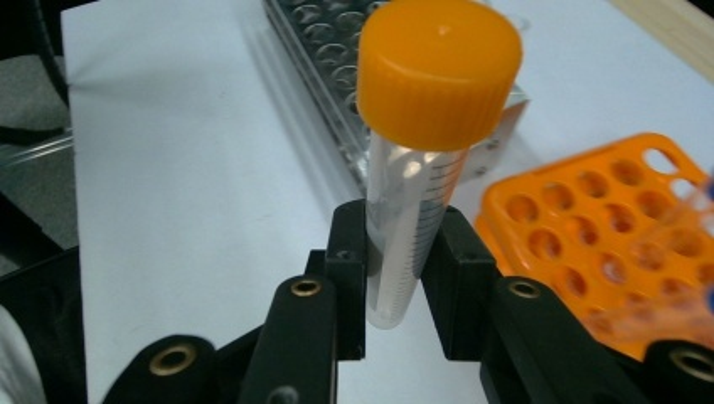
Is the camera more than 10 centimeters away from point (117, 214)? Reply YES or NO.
YES

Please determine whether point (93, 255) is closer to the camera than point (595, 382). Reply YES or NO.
NO

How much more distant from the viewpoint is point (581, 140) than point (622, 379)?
23.1 centimeters

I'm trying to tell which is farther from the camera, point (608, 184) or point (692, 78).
Point (692, 78)

